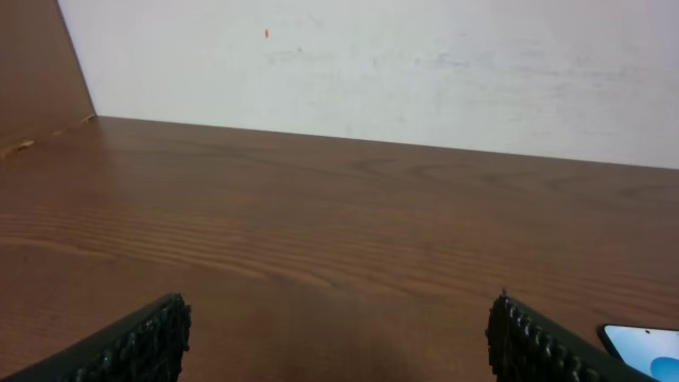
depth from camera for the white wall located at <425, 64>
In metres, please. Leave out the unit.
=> 0.538
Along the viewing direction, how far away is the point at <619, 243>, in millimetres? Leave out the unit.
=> 396
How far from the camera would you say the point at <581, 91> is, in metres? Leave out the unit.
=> 0.533
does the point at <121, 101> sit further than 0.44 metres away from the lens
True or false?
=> true
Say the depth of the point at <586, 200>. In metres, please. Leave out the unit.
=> 0.478
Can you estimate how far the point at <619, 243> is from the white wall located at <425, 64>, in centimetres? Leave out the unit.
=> 35.2
